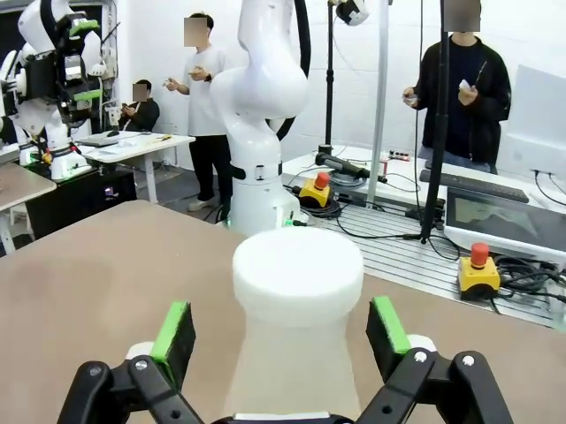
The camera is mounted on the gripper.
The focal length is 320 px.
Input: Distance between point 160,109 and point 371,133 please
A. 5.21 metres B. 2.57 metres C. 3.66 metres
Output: B
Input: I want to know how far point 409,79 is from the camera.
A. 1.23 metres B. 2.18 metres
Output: B
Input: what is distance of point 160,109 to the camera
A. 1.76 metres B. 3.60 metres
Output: B
